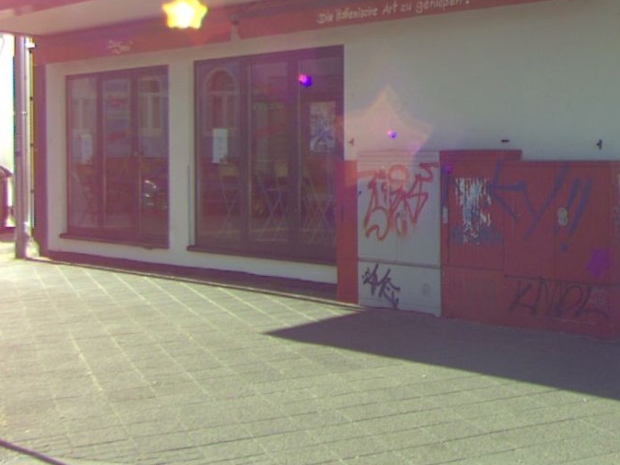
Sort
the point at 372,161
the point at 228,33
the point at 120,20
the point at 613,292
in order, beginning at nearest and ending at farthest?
the point at 613,292
the point at 372,161
the point at 228,33
the point at 120,20

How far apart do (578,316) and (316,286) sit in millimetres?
3634

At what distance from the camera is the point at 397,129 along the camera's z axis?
9.63 metres

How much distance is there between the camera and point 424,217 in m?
8.93

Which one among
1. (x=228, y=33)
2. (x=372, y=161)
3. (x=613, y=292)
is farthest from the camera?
(x=228, y=33)

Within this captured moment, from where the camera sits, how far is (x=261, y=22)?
1050cm

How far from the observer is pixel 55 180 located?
14.9m

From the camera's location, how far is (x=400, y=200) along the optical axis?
917cm

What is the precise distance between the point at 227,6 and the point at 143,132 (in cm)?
285

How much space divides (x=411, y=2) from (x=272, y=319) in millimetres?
3209

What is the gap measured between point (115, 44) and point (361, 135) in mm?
4359

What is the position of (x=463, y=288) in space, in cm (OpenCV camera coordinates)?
(146, 51, 865)

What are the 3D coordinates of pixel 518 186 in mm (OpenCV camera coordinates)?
(1856, -386, 8034)

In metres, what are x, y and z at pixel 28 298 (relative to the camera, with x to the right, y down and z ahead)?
(-2.98, 0.67, 10.75)

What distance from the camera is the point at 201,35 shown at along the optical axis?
11.3 m

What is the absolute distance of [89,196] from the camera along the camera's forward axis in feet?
49.4

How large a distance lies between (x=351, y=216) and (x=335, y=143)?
3.45 ft

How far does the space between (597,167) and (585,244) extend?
65cm

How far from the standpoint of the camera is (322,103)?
34.8 ft

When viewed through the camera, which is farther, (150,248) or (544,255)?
(150,248)

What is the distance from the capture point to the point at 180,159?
12448 mm

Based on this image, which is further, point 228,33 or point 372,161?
point 228,33

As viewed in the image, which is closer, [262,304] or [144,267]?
[262,304]
